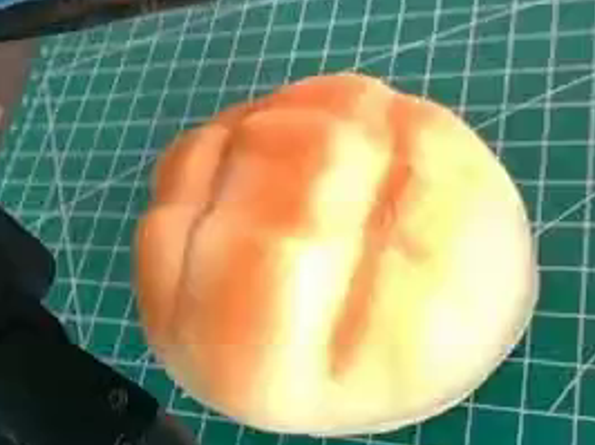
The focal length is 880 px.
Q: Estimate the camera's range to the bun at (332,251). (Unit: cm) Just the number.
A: 15.1
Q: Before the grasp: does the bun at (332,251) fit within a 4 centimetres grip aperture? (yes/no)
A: no
